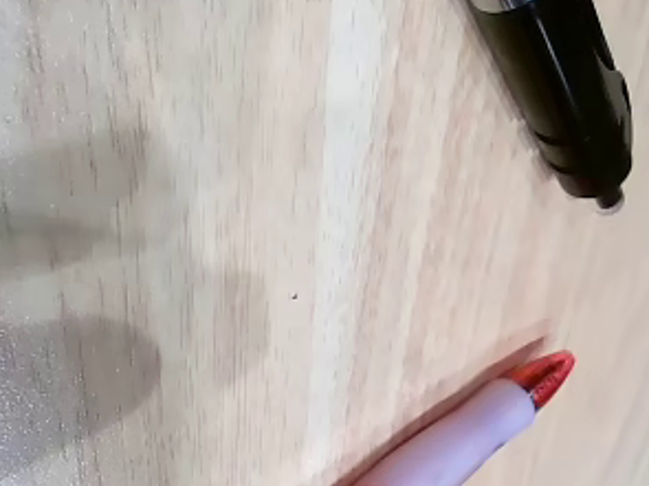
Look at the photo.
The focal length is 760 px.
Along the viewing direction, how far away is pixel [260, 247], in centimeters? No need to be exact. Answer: 16 cm
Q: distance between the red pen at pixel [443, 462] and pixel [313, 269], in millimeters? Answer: 79 mm
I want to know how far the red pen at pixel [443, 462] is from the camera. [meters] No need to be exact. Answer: 0.22 m
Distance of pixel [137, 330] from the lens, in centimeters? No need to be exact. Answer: 15 cm
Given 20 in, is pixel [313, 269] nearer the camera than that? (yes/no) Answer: yes
